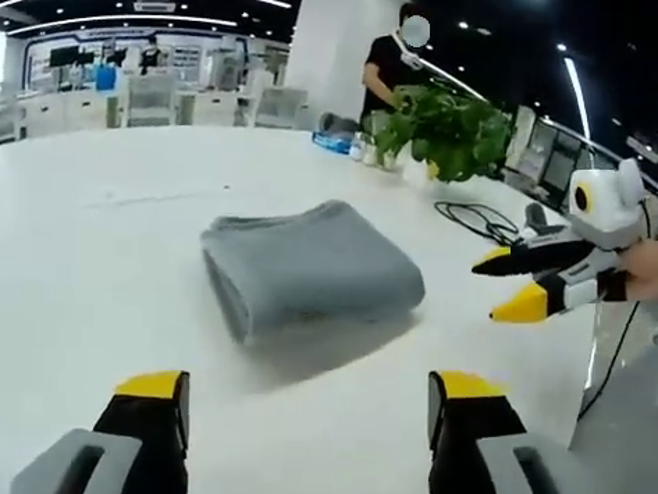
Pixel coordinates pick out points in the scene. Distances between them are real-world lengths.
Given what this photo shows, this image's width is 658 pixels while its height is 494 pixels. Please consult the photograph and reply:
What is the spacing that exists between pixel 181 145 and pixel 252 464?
2.394 ft

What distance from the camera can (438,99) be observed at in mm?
638

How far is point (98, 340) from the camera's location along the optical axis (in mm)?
172

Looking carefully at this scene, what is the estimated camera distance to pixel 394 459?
0.159 m

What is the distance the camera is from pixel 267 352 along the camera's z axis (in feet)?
0.721

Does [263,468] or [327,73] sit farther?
[327,73]

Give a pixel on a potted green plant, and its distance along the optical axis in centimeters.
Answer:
(444,131), 64.2 centimeters

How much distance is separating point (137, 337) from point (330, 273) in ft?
0.552

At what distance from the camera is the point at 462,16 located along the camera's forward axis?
283.5 centimetres

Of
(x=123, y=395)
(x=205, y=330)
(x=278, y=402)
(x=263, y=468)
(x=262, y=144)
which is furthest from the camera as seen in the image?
(x=262, y=144)

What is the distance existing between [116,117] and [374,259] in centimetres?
278.4

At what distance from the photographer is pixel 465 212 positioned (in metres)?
0.715

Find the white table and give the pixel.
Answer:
(54, 251)

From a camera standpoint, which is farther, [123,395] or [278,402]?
[278,402]

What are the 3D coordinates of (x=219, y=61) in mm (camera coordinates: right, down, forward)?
(-1269, -2147, 2769)

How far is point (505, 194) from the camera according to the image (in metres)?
1.219

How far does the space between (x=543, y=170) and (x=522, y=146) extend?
76.3 cm

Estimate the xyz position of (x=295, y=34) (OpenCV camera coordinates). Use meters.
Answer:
(-0.432, -2.845, 3.188)

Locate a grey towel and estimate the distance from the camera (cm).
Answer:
(309, 270), 23.6 cm

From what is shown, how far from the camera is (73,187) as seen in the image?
353mm
